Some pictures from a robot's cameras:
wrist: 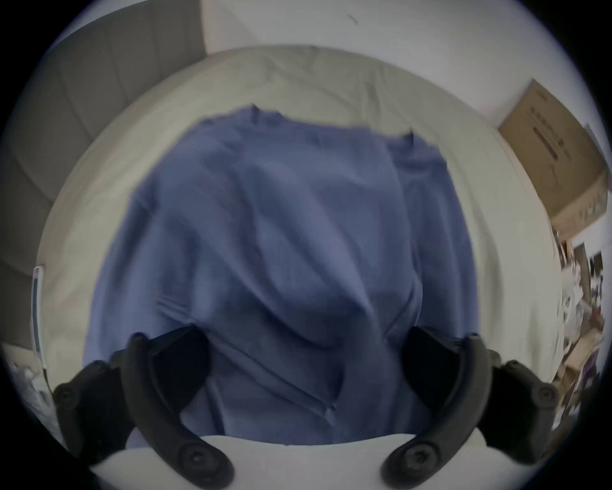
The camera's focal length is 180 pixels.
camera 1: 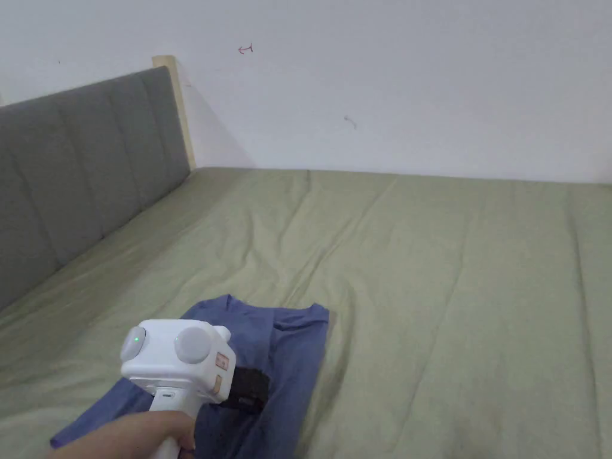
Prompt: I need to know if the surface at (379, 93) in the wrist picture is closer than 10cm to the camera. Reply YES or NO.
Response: NO

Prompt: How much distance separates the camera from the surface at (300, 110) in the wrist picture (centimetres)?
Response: 13.9cm

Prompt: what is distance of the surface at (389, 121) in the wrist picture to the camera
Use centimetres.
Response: 14.5cm

